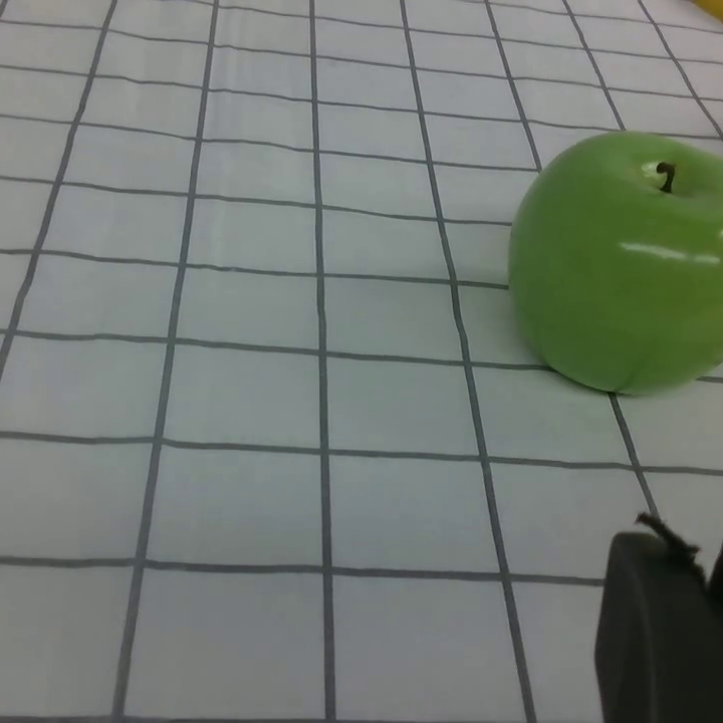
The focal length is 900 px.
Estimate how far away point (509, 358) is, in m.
0.300
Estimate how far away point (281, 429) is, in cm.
26.5
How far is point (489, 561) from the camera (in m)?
0.244
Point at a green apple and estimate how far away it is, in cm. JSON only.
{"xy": [645, 229], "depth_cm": 25.0}
